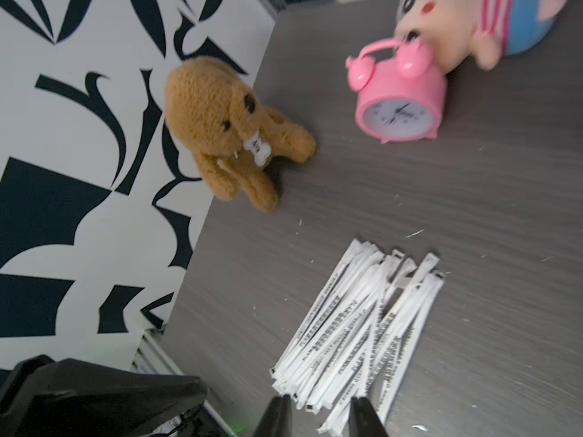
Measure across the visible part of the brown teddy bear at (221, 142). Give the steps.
Physical size ≈ 11.4 cm
Edges: (199, 169), (257, 99)
Size in the image = √((257 − 199)² + (169 − 99)²) = 91 px
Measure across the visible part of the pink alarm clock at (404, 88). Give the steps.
Physical size ≈ 9.7 cm
Edges: (358, 95), (446, 83)
Size in the image = √((446 − 358)² + (95 − 83)²) = 89 px
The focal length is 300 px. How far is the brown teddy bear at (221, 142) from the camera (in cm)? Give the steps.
Distance = focal length × physical size ÷ size in the image = 300 × 11.4 ÷ 91 = 37.6 cm
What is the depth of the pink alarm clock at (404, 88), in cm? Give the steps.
Distance = focal length × physical size ÷ size in the image = 300 × 9.7 ÷ 89 = 32.7 cm
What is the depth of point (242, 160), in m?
0.45
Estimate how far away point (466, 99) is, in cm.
38.3
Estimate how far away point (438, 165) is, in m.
0.39
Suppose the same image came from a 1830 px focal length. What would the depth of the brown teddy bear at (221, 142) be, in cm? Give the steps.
Distance = focal length × physical size ÷ size in the image = 1830 × 11.4 ÷ 91 = 229.3 cm
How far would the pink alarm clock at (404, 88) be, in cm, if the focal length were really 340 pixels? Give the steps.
Distance = focal length × physical size ÷ size in the image = 340 × 9.7 ÷ 89 = 37.1 cm
